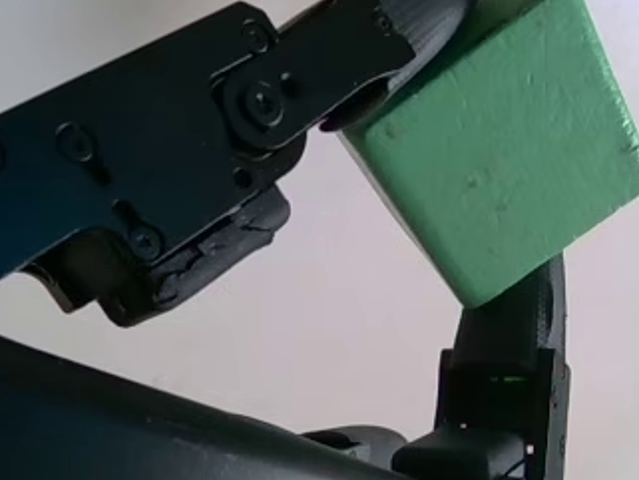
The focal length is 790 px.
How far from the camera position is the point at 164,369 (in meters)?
0.485

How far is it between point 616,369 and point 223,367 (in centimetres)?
35.1

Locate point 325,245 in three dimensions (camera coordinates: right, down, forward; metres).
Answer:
(0.004, 0.004, 0.452)

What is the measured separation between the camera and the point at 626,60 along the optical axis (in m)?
0.416

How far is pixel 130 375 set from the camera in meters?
0.479

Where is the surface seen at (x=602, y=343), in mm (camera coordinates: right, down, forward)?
(229, 84, 615)

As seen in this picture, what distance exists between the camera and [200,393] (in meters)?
0.511

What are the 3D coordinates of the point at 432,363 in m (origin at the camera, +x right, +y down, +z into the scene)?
(0.084, 0.091, 0.570)

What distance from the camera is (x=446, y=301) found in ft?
1.718

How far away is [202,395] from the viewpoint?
513mm

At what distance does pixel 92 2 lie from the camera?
32.1cm

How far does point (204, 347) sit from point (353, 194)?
0.451ft

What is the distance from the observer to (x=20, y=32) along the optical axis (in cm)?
32.2

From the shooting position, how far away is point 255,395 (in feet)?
1.744
